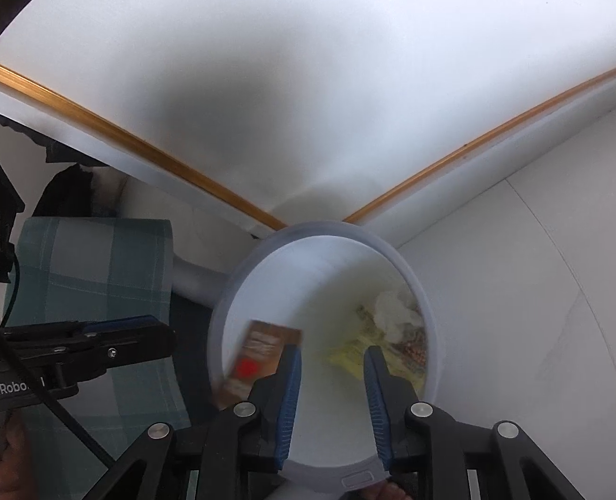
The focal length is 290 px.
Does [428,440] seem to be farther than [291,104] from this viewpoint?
No

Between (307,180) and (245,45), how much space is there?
0.133 metres

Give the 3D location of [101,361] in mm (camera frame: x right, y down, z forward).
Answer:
(-95, 47, 99)

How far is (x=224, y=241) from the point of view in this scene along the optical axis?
64.9cm

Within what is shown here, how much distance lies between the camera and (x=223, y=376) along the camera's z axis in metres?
0.238

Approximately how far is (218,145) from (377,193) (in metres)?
0.172

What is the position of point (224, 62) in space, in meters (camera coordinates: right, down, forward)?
(-0.050, -0.109, 0.138)

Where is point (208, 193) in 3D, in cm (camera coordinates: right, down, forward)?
(-7.8, -4.5, 21.6)

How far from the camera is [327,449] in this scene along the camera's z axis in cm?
20.8

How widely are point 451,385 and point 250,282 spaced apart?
287 mm

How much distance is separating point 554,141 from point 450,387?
1.275 ft

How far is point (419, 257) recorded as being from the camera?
0.393 meters

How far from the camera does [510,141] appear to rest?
26.3 cm

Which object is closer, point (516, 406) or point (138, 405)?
point (138, 405)

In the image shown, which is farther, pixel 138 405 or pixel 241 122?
pixel 138 405

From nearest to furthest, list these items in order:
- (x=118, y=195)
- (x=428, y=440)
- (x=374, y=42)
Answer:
(x=428, y=440) < (x=374, y=42) < (x=118, y=195)

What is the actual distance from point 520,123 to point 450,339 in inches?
11.38

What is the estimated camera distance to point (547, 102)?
0.711 feet

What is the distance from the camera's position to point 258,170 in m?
0.219

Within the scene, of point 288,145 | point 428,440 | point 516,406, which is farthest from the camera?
point 516,406

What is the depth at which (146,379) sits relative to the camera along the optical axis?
249 millimetres

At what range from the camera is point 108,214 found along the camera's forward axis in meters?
1.230

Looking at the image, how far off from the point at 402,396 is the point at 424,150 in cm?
24.3
